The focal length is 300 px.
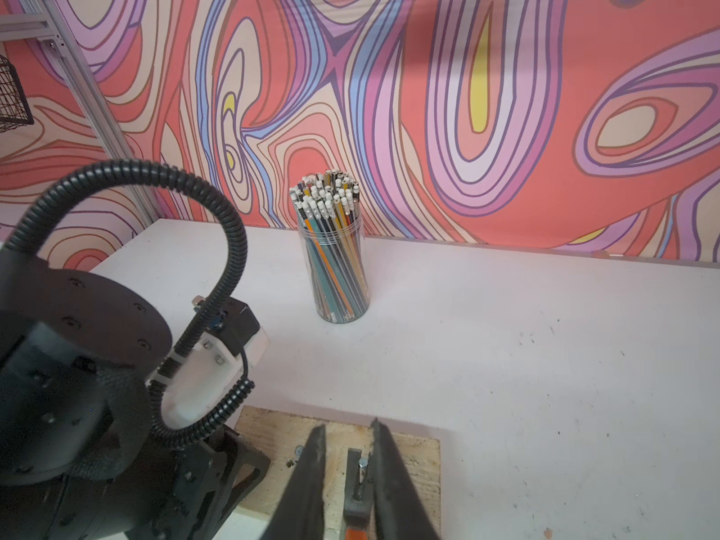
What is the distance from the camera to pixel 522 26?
0.404 meters

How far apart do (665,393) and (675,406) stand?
13mm

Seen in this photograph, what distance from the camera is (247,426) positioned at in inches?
11.90

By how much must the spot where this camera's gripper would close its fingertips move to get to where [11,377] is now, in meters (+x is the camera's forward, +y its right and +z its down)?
(0.007, -0.120, -0.015)

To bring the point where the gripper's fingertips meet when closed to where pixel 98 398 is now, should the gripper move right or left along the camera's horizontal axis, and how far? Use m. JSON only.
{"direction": "left", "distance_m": 0.100}

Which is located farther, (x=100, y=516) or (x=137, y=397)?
(x=100, y=516)

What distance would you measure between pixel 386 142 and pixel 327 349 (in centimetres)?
34.1

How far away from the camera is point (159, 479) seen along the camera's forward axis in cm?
18.0

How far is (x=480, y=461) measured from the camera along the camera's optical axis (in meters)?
0.299

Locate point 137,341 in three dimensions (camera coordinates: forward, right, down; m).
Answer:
(0.129, -0.097, 0.029)

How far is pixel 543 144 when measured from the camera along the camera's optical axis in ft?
1.552

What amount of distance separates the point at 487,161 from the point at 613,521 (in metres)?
0.442

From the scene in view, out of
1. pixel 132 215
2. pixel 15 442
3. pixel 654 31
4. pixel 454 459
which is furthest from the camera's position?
pixel 132 215

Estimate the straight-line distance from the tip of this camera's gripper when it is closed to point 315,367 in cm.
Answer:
31.0

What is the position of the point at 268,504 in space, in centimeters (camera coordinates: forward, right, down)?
(25.3, -7.7, 18.5)

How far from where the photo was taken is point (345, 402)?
1.161ft

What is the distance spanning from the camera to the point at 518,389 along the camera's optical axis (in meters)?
0.351

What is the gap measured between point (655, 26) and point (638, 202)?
222 millimetres

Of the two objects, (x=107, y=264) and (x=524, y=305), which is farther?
(x=107, y=264)

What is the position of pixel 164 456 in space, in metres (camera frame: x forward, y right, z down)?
(0.184, -0.121, 0.108)

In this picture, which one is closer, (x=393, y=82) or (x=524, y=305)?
(x=524, y=305)

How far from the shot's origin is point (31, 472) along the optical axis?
4.55 inches

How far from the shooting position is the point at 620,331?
1.302 ft

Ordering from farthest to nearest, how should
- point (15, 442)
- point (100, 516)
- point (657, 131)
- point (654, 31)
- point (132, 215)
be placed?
1. point (132, 215)
2. point (657, 131)
3. point (654, 31)
4. point (100, 516)
5. point (15, 442)

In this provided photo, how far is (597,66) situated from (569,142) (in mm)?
91

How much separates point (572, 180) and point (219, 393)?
562mm

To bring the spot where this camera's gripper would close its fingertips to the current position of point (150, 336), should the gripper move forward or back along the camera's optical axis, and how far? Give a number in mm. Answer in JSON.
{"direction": "forward", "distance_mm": 43}
